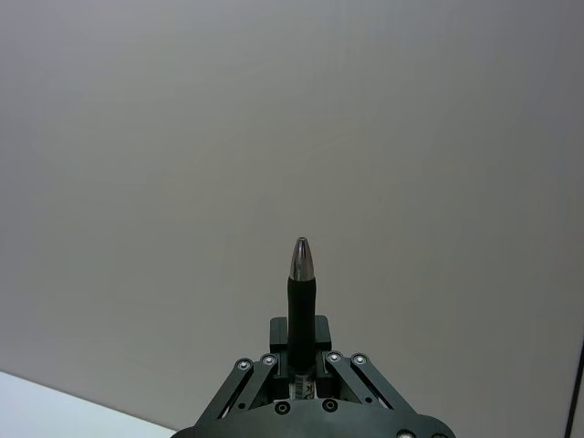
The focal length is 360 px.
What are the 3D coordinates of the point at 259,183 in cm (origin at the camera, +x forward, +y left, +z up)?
(35.2, 2.8, 3.5)

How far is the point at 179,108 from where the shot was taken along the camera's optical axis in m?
0.367

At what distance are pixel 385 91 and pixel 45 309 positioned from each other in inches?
20.32

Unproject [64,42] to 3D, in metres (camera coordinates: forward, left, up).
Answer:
(0.403, 0.254, 0.200)

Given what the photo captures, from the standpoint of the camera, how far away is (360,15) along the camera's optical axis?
292mm

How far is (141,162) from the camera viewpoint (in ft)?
1.297

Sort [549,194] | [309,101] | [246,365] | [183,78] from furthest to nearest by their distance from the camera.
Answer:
[183,78]
[309,101]
[549,194]
[246,365]

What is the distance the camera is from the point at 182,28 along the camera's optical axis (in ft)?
1.152

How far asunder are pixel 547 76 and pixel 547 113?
0.026m

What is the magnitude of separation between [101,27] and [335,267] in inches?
13.94

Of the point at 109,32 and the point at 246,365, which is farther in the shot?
the point at 109,32

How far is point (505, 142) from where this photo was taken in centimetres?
27.3

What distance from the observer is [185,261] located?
399 mm

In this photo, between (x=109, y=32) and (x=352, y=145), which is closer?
(x=352, y=145)

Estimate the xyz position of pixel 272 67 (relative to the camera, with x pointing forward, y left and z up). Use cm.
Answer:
(32.7, 1.5, 13.8)

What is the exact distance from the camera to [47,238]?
466 millimetres

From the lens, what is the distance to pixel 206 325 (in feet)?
1.330

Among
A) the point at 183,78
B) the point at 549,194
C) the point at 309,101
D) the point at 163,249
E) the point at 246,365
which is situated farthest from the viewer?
the point at 163,249

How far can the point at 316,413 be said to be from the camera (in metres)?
0.094

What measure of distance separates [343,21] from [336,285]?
0.763 ft

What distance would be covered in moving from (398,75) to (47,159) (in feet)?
1.371

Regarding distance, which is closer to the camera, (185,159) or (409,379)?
(409,379)

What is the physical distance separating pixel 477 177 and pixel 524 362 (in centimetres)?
16.0
